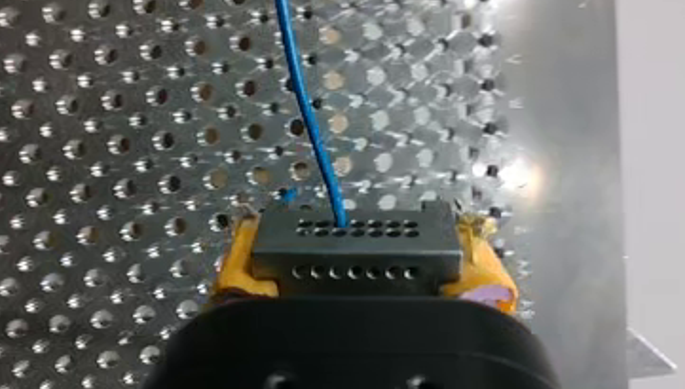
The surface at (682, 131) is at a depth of 0.295 m.
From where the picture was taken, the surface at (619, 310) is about 0.287 m away.
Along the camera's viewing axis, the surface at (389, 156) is 0.279 m out.
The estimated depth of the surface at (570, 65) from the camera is 0.276 m.
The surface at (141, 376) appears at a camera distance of 0.290 m.
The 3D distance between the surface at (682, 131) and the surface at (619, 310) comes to 0.098 m.
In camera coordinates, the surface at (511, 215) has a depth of 0.283 m.
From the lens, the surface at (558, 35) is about 0.275 m away.
